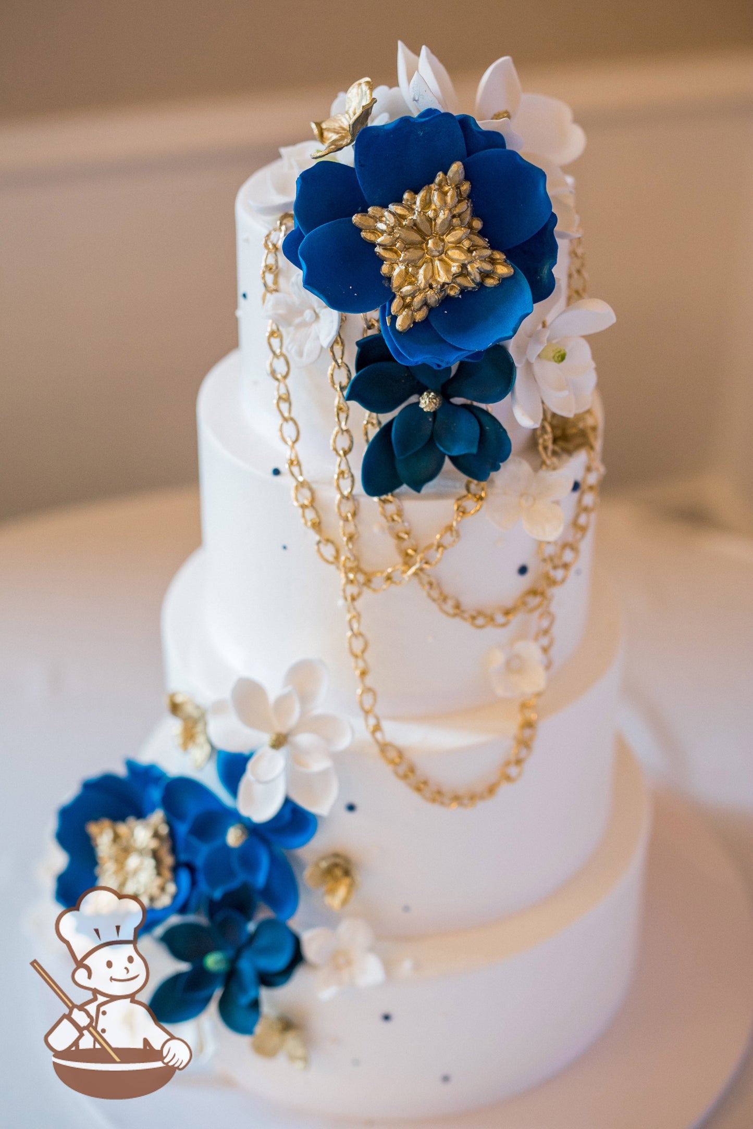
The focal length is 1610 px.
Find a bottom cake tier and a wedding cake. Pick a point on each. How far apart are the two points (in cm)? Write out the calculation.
Bottom cake tier: pixel (467, 997), depth ≈ 74.5 cm
Wedding cake: pixel (396, 629), depth ≈ 69.8 cm
Offset across the image ≈ 17.6 cm
Depth offset = 74.5 - 69.8 = 4.7 cm
Total distance = √(offset across the image² + depth offset²) = √(17.6² + 4.7²) = 18.2 cm
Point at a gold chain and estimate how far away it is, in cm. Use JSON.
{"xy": [410, 561], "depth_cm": 68.0}
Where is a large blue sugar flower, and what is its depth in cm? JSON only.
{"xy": [385, 186], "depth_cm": 62.0}
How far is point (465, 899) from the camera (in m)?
0.744
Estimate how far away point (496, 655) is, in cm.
70.9
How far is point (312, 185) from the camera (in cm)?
62.6
